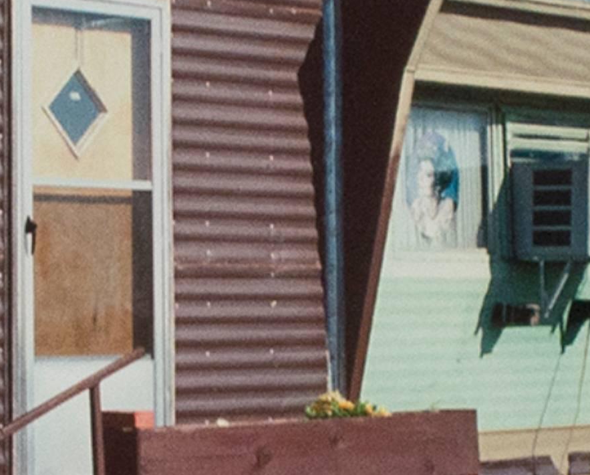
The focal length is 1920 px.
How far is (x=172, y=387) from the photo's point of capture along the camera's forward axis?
9.96 meters

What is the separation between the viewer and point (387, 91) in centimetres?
1084

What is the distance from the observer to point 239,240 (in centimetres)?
1035

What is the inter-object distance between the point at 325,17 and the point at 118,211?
1881mm

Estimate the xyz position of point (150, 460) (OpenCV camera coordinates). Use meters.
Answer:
(-0.60, 0.92, 7.96)

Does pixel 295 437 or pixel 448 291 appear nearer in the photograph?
pixel 295 437

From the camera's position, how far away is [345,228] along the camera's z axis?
36.0 ft

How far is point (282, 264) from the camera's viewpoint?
34.8ft

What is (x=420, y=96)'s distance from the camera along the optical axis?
38.0 ft

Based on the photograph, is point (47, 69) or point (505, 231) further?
point (505, 231)

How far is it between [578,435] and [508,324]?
3.49 ft

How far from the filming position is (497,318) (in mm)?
12105

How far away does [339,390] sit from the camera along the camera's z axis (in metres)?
10.9

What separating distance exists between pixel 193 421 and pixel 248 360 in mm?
504

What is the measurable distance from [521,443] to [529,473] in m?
0.20

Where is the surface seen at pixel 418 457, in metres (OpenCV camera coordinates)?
(0.60, 1.06, 9.32)

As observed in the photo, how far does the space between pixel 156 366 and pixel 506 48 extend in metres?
3.14

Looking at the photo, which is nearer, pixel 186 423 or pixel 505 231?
pixel 186 423

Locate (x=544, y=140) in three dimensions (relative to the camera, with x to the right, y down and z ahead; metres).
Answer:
(1.60, -0.63, 12.39)

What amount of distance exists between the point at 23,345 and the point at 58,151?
1007 millimetres

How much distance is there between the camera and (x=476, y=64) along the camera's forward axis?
37.4 feet

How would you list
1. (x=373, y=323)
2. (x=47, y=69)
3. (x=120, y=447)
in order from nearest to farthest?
(x=120, y=447)
(x=47, y=69)
(x=373, y=323)

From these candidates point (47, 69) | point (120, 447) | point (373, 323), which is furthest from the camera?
point (373, 323)
